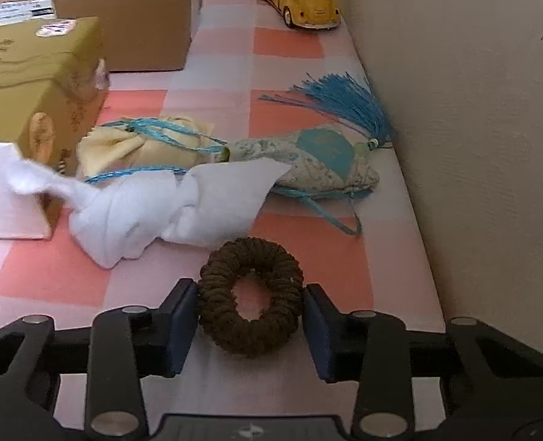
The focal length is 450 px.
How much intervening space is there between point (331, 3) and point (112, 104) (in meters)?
0.212

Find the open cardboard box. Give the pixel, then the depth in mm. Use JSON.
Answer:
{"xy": [120, 28], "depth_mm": 274}

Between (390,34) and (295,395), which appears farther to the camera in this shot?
(390,34)

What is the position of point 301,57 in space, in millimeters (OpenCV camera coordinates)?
(23, -122, 329)

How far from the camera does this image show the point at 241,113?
0.269 meters

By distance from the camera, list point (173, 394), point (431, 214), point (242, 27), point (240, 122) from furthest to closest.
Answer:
point (242, 27) > point (240, 122) > point (431, 214) > point (173, 394)

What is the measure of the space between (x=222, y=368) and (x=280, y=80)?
0.681ft

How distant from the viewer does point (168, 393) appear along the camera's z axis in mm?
149

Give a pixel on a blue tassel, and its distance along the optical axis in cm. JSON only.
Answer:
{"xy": [349, 107], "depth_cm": 27.4}

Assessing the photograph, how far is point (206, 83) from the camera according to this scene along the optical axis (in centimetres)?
29.3

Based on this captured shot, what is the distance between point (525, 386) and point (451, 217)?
13.7cm

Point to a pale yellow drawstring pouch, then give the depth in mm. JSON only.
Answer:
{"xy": [138, 150], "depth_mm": 208}

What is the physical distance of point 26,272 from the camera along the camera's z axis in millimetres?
180

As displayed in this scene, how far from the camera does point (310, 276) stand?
188 mm

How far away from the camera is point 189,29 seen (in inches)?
11.63

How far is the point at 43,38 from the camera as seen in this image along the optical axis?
8.39 inches

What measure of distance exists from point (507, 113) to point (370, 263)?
8.6 centimetres

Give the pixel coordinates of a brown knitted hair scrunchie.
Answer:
[251,303]

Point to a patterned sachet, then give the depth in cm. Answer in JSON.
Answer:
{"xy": [316, 165], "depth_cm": 20.6}

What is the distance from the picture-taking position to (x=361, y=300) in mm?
182

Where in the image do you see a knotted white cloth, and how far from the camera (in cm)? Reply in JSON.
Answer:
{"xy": [169, 211], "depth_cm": 16.9}

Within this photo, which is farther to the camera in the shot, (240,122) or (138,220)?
(240,122)

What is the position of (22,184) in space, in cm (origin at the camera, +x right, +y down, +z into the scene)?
(-9.9, -1.3, 16.3)
